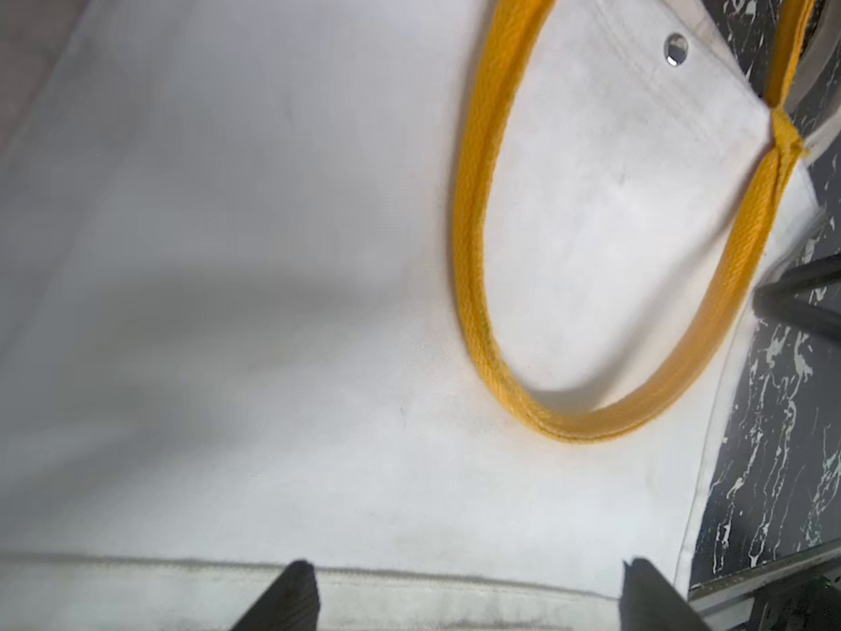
The off-center distance of the yellow handle located at column 483, row 131 from the gripper centerline is 0.4 cm to the right.
To be level with the fabric located at column 244, row 174, the gripper must still advance 7.1 cm.
To line the gripper up with the fabric located at column 244, row 174 in its own frame, it must move 6.6 cm up.
From where the picture was taken, the yellow handle located at column 483, row 131 is about 14.7 cm away.
